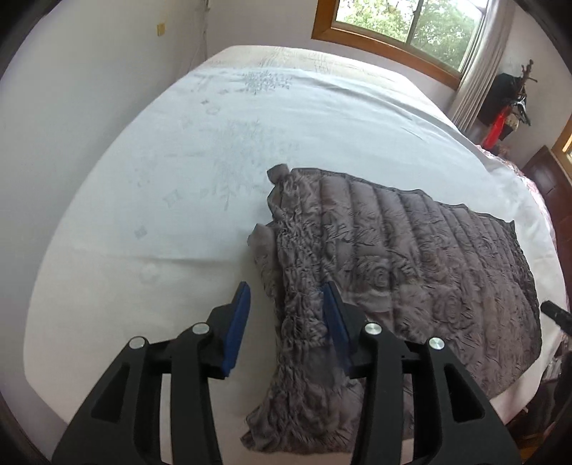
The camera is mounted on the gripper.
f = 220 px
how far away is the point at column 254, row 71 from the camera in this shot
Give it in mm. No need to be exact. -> approx. 525 mm
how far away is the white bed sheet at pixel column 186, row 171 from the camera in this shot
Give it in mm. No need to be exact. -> approx. 274 mm
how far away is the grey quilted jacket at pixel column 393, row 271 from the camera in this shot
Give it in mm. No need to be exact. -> approx. 175 mm
